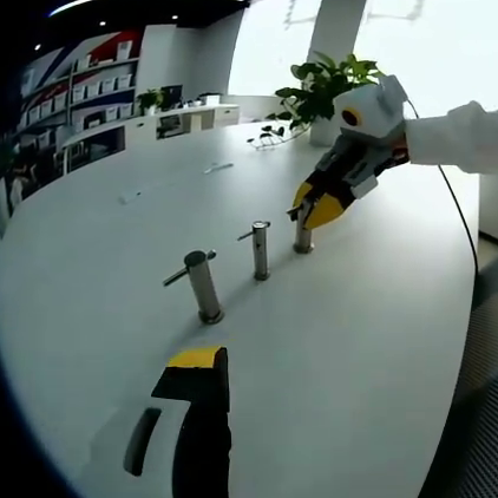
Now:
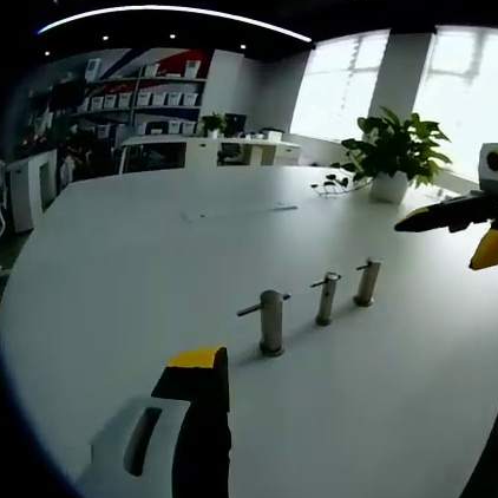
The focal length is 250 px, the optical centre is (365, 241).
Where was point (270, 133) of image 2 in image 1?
[208, 98]
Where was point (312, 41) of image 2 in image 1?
[245, 0]
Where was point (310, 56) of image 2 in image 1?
[245, 14]
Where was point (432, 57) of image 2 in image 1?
[372, 2]
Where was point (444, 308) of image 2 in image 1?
[391, 245]
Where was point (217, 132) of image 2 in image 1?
[154, 108]
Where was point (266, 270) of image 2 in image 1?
[202, 231]
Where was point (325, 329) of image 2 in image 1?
[264, 284]
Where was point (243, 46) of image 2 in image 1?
[175, 16]
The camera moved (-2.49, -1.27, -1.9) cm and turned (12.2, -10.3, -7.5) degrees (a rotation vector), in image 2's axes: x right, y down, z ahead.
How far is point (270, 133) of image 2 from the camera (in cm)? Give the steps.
Match in image 1: (208, 98)
Lens distortion: too large to triangulate
Depth ≈ 347.6 cm
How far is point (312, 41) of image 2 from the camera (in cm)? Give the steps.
Match in image 1: (245, 0)
Lens distortion: too large to triangulate
Depth ≈ 332.3 cm
